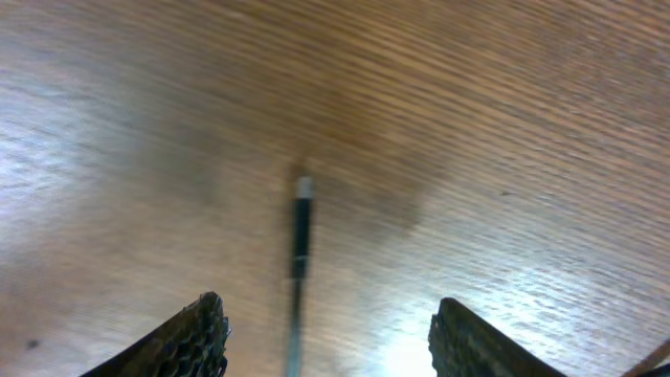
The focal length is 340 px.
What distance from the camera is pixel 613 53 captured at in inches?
3.82

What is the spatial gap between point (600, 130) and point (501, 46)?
0.133 ft

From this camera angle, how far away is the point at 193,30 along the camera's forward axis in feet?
0.34

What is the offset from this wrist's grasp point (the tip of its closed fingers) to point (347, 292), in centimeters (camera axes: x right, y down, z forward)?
(0.6, 0.4, 3.0)

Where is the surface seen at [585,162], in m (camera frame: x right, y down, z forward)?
(0.080, -0.008, 0.106)

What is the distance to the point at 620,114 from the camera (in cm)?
10.2

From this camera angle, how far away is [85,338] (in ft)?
0.46

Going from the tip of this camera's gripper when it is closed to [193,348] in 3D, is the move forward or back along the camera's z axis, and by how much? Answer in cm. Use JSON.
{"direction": "back", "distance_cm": 1.9}

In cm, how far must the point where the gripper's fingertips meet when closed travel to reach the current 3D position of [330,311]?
3.5

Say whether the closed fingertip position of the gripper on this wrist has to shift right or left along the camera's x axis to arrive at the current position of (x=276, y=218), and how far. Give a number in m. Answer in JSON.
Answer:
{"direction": "left", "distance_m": 0.019}

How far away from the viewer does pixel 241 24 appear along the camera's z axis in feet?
0.33

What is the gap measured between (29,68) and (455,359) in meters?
0.15

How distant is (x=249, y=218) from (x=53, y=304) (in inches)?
3.64

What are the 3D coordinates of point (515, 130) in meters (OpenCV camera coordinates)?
(0.057, -0.018, 0.105)

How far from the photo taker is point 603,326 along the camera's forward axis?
0.12 metres

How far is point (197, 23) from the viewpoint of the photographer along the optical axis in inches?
4.02

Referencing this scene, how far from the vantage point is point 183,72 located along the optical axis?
10.6 cm

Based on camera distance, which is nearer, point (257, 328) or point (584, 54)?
point (584, 54)

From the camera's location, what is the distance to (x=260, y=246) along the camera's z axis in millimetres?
122

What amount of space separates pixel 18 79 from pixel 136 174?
0.05 m

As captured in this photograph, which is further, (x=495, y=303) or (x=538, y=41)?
(x=495, y=303)

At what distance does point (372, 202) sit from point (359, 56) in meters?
0.05

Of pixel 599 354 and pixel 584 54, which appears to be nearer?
pixel 584 54

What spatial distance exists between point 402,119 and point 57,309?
0.505 ft

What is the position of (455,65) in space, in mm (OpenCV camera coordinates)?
(37, -36, 101)
